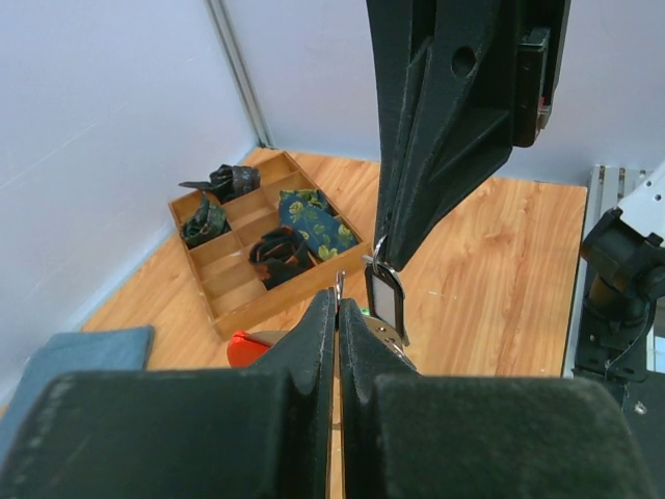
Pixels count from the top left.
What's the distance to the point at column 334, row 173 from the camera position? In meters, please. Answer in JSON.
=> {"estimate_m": 0.852}
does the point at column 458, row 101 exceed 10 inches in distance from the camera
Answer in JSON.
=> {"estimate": false}
